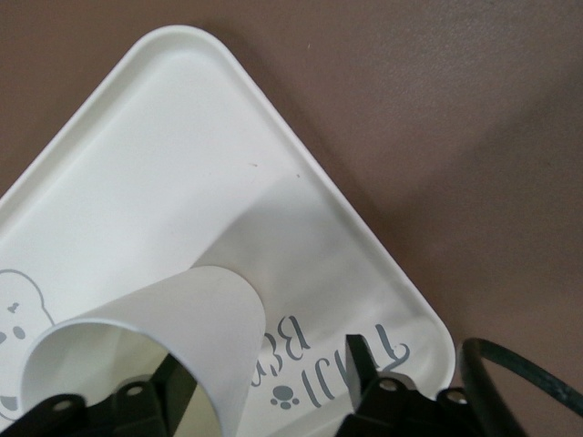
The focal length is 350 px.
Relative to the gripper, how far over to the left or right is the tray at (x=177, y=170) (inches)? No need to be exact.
Looks like 2in left.
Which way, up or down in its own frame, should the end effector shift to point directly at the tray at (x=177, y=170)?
It's up in the gripper's frame.
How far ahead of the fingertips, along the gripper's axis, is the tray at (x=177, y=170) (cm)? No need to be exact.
I'd say 3cm.
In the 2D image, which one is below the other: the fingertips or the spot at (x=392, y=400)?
The spot at (x=392, y=400) appears below the fingertips in the 2D image.
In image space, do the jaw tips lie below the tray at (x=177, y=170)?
Yes.
